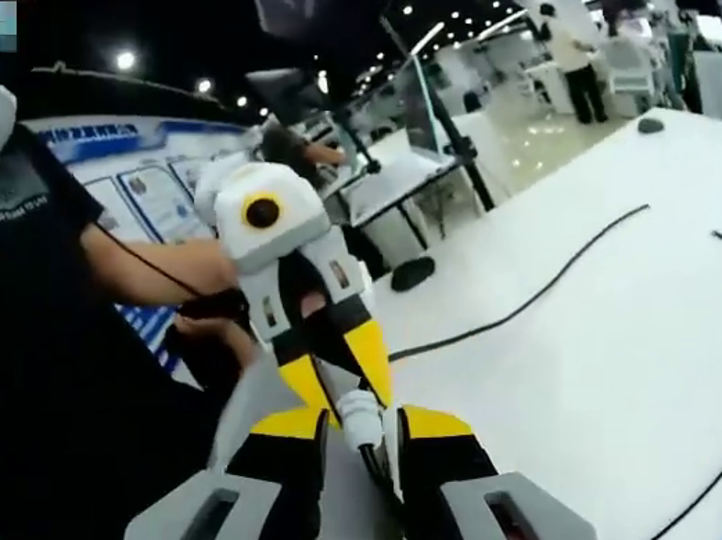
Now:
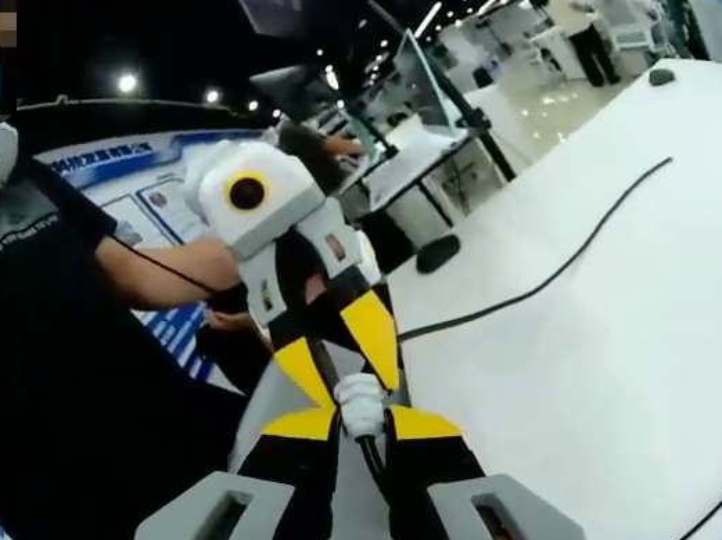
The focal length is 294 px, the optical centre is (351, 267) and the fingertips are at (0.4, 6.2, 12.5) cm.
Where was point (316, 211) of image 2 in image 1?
[322, 236]
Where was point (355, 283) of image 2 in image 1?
[357, 310]
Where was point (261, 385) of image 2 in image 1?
[239, 389]
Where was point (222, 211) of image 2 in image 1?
[236, 226]
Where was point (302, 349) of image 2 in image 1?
[306, 366]
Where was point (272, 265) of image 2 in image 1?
[275, 282]
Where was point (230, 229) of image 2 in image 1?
[240, 243]
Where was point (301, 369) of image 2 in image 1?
[305, 383]
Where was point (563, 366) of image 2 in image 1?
[526, 393]
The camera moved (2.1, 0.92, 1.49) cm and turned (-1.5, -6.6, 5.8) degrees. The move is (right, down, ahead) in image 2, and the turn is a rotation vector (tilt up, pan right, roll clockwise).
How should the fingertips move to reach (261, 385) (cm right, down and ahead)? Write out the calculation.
In image 1: (239, 389)
Lens distortion: too large to triangulate
Estimated depth ≈ 31.1 cm
Right of the camera ≈ -10.5 cm
Down from the camera ≈ 13.7 cm
From the fingertips = (right, down, depth) - fingertips = (-10.5, 13.7, 31.1) - (0.4, 6.2, 12.5) = (-10.9, 7.5, 18.6) cm
Between the fingers? no
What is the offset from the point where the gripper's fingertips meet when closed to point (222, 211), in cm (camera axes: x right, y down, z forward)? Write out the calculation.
In image 1: (236, 226)
Lens distortion: small
With the camera's turn undone = (236, 226) rotated by (1.5, 6.6, -5.8) degrees = (269, 230)
Shift in x = 269 - 222 = 47 px
Pixels from centre = 269 - 351 = -82 px
Depth = (focal length × move right - pixels from centre × move ahead) / shift = (294 × 2.1 - (-82) × 1.49) / 47 = (617.4 - (-122.18)) / 47 = 739.58 / 47 = 15.7 cm
Right of the camera ≈ -7.5 cm
Down from the camera ≈ -3.3 cm
From the fingertips = (right, down, depth) - fingertips = (-7.5, -3.3, 15.7) - (0.4, 6.2, 12.5) = (-7.9, -9.5, 3.2) cm
Between the fingers? no
